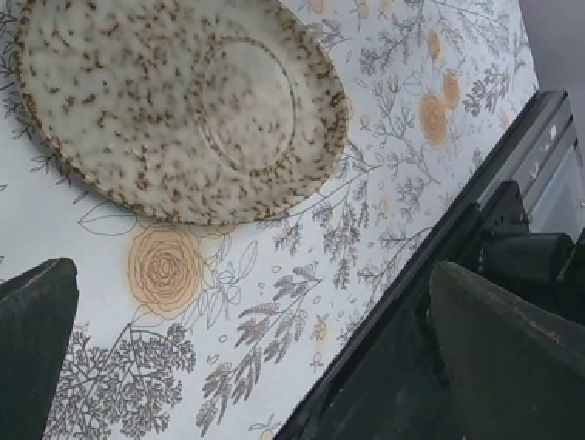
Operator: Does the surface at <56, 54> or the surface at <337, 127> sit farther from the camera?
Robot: the surface at <337, 127>
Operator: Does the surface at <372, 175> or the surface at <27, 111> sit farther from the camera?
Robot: the surface at <372, 175>
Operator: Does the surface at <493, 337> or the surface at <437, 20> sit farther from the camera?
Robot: the surface at <437, 20>
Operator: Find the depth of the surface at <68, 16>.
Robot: 21.6 centimetres
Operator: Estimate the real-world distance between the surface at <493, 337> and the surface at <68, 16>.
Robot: 18.4 centimetres
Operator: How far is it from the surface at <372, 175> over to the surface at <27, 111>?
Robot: 22.7 centimetres
